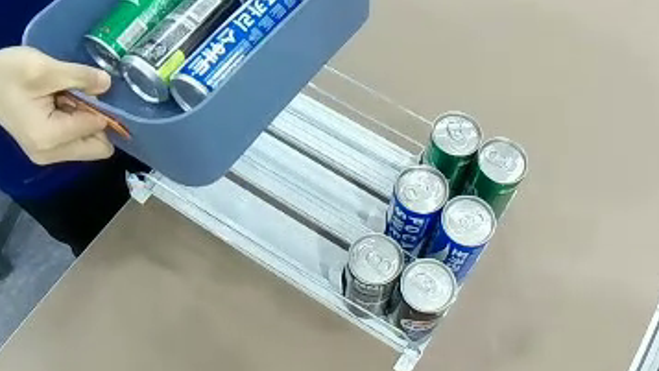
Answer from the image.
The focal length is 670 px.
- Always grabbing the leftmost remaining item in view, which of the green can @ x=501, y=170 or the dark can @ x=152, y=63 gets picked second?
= the green can
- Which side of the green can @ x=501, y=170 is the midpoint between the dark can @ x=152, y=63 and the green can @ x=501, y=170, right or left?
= left
